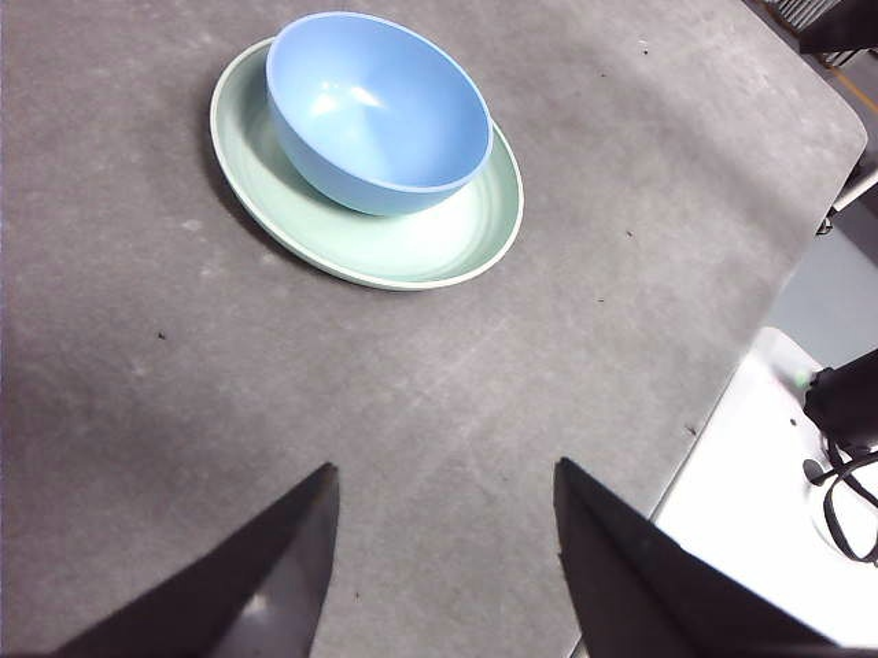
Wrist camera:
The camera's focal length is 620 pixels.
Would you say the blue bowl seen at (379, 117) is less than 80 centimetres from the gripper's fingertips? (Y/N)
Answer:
Y.
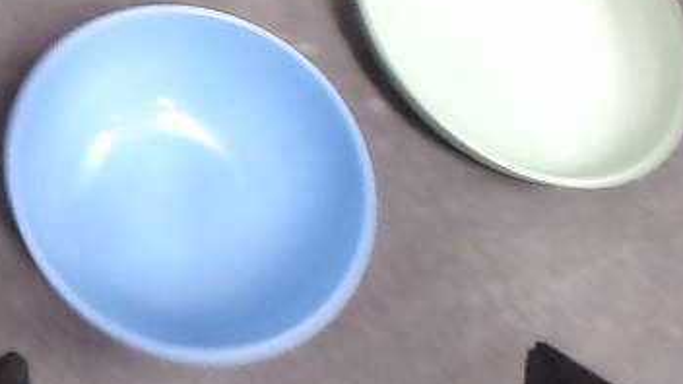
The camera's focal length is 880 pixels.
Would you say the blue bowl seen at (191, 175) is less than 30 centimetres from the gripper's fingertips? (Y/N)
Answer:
Y.
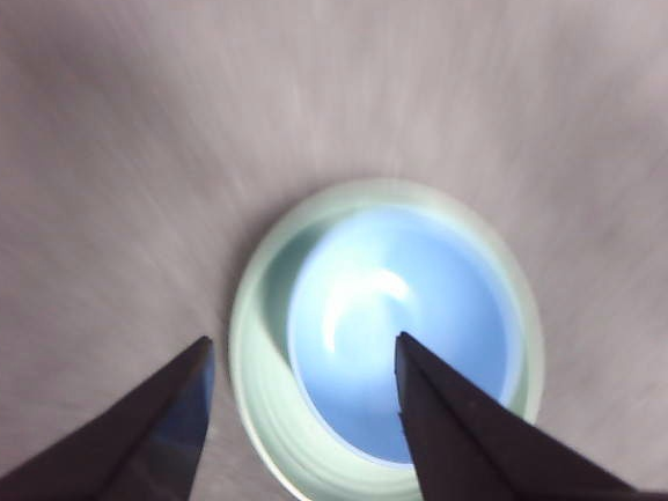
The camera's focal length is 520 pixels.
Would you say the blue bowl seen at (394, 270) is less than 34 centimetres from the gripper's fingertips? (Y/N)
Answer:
Y.
